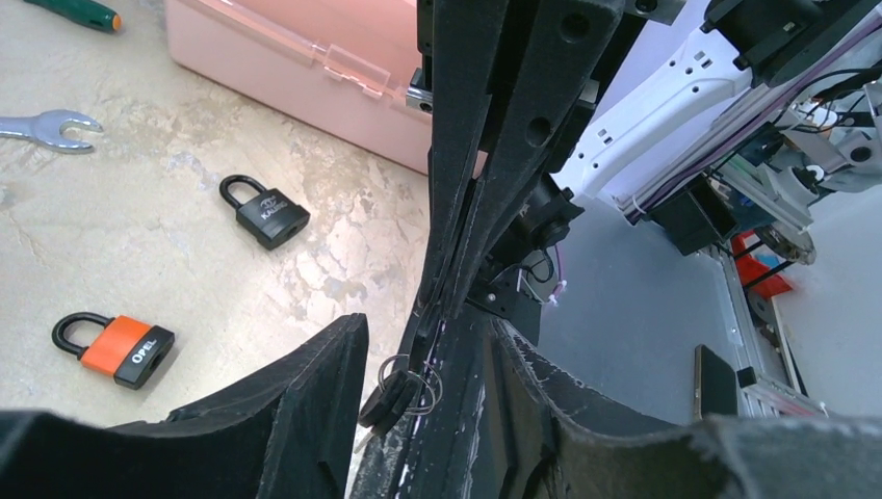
- Looking from the camera, where would a wedge on the black padlock @ <265, 213> stop it from drifting sideways into the orange padlock @ <114, 348>, right or left?
= left
- Measuring in pixels up from the bottom edge of the photo, is the orange padlock @ <114, 348> at a lesser height than the black padlock @ <265, 213>?
= yes
- Turning the picture a quarter turn counterclockwise, is the orange padlock @ <114, 348> then above or below the black padlock @ <265, 213>?
= below
